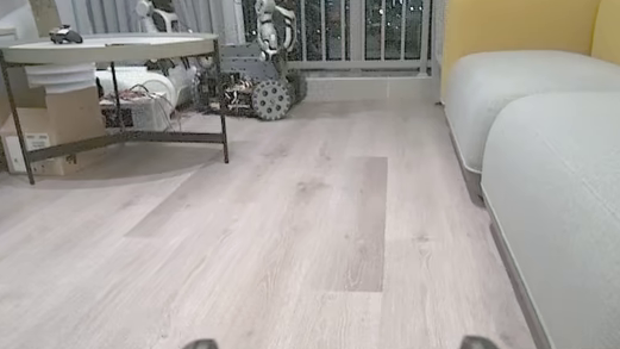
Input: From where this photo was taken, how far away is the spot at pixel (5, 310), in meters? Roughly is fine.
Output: I'd estimate 1.29 meters.
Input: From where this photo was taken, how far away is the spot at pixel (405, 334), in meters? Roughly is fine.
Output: I'd estimate 1.12 meters.
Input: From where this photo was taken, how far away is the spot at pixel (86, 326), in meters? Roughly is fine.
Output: I'd estimate 1.20 meters.
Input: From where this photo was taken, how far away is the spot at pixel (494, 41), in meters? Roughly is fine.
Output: I'd estimate 2.78 meters.
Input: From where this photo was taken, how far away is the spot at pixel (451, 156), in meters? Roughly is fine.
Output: I'd estimate 2.38 meters.
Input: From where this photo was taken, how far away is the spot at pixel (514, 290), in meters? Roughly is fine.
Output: I'd estimate 1.27 meters.
